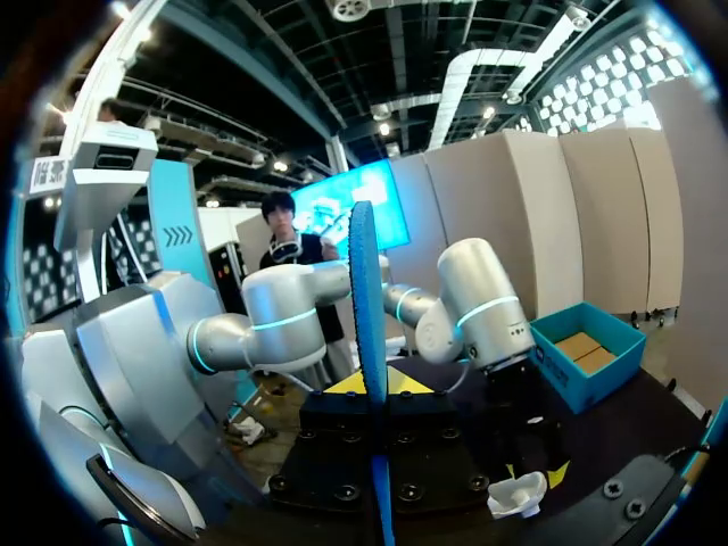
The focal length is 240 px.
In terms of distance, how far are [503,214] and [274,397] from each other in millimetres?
2762

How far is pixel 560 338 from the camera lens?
28.85 inches

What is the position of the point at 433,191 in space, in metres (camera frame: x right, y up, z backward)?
(0.446, 0.728, -1.849)

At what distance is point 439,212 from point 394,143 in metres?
5.300

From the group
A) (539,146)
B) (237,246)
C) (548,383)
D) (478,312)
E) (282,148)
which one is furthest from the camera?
(282,148)

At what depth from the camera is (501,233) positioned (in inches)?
64.40

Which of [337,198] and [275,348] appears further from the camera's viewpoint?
[337,198]

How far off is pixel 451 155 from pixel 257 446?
2867 mm

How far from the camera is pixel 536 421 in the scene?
0.463m

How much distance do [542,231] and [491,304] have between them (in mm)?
1677

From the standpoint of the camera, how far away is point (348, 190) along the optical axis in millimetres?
1677

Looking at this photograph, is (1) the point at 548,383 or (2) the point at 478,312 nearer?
(2) the point at 478,312

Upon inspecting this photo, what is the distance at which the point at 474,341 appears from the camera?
282mm

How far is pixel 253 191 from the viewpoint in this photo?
199.18 inches

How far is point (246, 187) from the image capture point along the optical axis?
4819 mm

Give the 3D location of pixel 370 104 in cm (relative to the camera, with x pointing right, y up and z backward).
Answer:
(-21.4, 392.4, -429.7)

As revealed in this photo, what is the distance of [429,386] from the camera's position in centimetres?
79.8

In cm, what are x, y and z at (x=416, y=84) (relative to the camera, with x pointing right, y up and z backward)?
(83.3, 439.3, -402.1)

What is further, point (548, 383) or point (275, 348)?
point (548, 383)

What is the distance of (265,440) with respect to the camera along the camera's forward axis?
4.975ft

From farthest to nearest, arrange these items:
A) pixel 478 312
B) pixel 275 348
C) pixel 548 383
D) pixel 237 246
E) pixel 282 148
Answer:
pixel 282 148 > pixel 237 246 > pixel 548 383 > pixel 275 348 > pixel 478 312

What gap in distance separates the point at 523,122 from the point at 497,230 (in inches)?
206.58

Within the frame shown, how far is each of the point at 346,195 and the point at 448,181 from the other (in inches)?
32.18
